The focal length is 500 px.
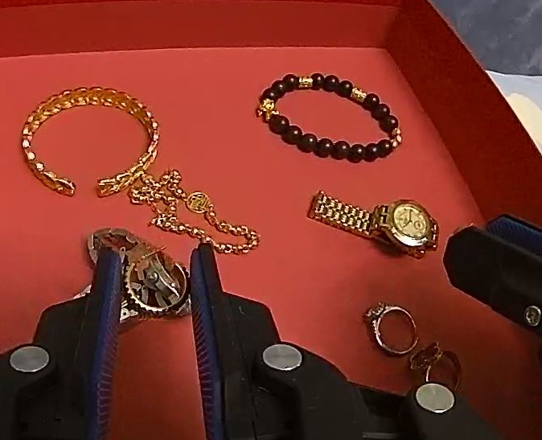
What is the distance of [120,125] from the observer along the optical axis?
210mm

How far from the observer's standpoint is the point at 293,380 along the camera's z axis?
7.9cm

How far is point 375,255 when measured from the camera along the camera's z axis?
20.7 cm

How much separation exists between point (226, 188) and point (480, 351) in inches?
5.13

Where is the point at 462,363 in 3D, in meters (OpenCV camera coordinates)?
(0.080, 0.060, 0.189)

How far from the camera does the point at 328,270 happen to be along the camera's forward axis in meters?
0.198

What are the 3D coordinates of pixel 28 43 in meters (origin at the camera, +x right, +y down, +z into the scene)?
(-0.117, -0.086, 0.212)

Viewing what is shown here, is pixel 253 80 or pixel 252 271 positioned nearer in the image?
pixel 252 271

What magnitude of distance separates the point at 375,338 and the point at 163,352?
78mm

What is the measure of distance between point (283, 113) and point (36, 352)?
0.182 metres

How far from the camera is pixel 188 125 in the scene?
0.220 m

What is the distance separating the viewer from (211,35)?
0.244 meters

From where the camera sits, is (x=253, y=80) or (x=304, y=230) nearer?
(x=304, y=230)

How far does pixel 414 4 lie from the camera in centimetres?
25.2

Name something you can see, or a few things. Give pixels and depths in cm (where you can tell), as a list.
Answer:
- gold bangle [88, 141]
- dark bead bracelet [330, 121]
- gold chain [197, 215]
- gold watch [388, 222]: 20.0 cm
- gold hoop earring [157, 290]

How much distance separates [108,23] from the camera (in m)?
0.219

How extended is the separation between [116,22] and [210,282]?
0.169 m

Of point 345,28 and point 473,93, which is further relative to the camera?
point 345,28
